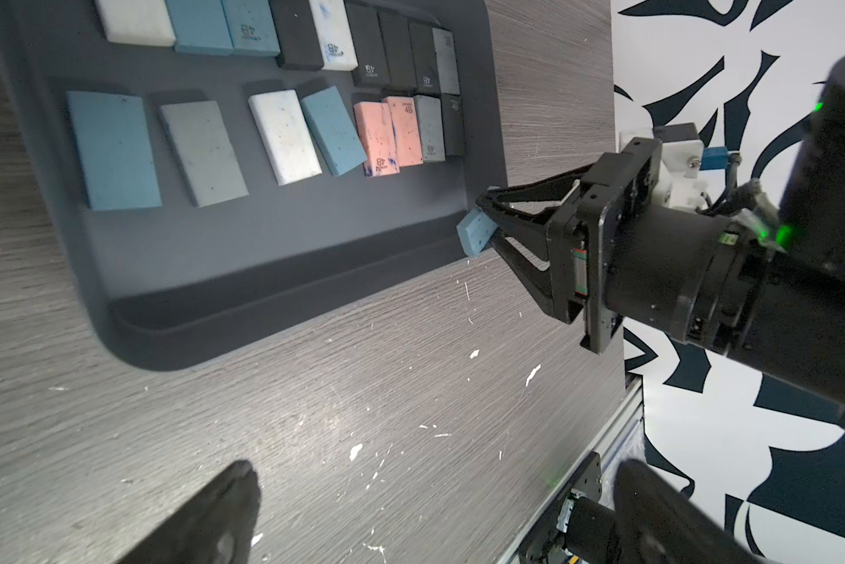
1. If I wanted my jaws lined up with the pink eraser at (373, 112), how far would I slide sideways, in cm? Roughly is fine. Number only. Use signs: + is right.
-4
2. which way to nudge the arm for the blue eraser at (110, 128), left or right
left
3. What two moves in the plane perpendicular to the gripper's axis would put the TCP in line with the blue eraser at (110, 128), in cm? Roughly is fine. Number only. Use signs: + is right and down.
[-14, -7]
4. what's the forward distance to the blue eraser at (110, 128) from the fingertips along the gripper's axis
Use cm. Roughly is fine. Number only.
11
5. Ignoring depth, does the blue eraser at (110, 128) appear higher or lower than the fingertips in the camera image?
higher
